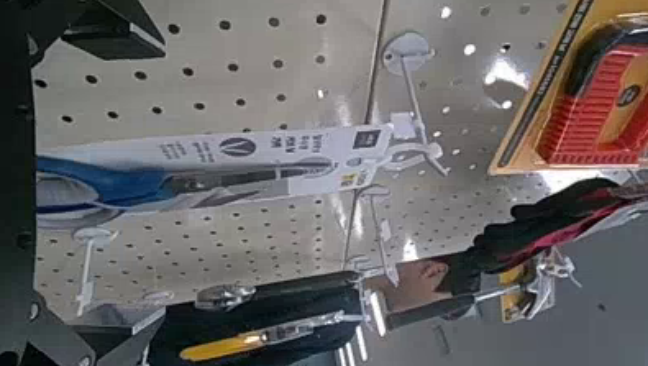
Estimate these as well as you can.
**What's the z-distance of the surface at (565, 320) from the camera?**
Approx. 165.1 centimeters

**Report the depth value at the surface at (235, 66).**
Approx. 23.6 centimeters

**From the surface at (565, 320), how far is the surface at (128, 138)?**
Approx. 202.1 centimeters

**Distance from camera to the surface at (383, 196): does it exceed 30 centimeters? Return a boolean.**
True

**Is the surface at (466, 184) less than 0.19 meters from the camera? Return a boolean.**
False

